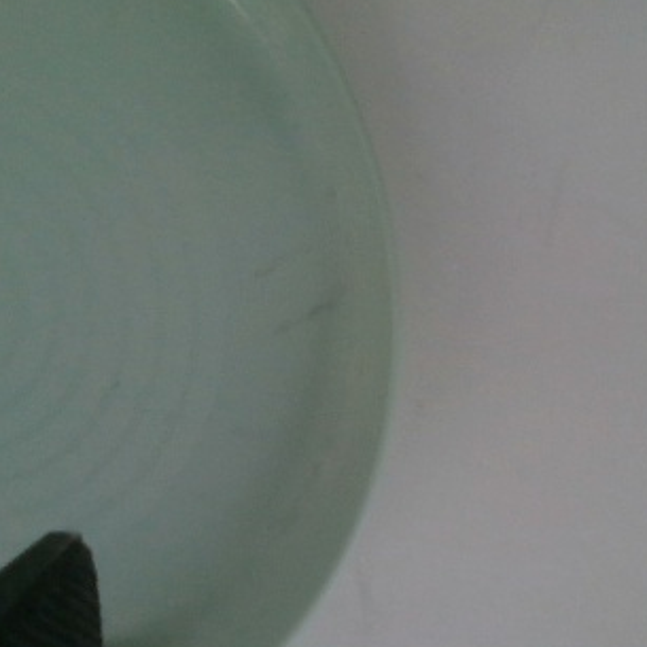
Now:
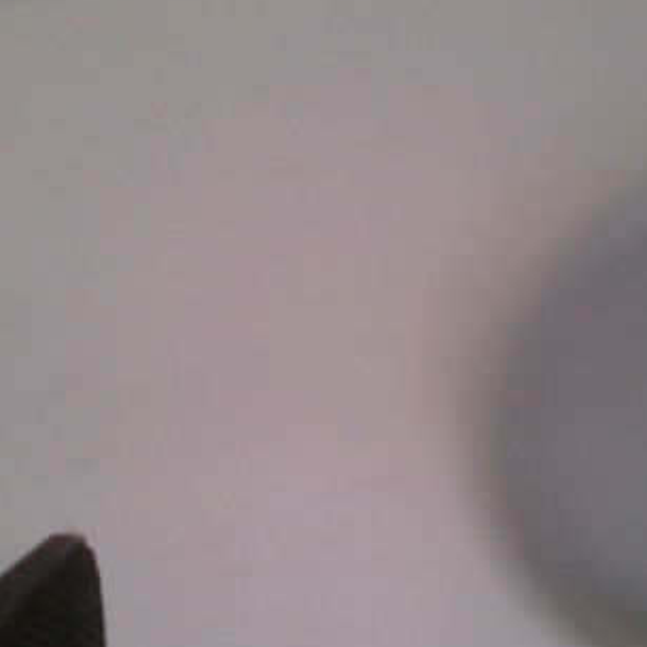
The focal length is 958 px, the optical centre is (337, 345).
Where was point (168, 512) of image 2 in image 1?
out of view
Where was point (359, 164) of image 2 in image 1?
out of view
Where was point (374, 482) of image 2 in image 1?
out of view
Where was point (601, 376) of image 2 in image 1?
out of view
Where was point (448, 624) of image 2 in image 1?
out of view
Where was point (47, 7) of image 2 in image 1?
out of view
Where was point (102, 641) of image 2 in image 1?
on the gripper
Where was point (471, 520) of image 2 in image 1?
out of view
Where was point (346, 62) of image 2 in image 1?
out of view
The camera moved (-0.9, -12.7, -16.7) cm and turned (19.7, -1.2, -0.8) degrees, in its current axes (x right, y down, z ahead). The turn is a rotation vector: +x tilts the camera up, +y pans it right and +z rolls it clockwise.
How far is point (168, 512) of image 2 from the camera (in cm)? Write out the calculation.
Match in image 1: out of view, so can't triangulate
Estimated depth ~ 37.9 cm
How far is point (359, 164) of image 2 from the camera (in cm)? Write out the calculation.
Match in image 1: out of view, so can't triangulate
Estimated depth ~ 38.9 cm
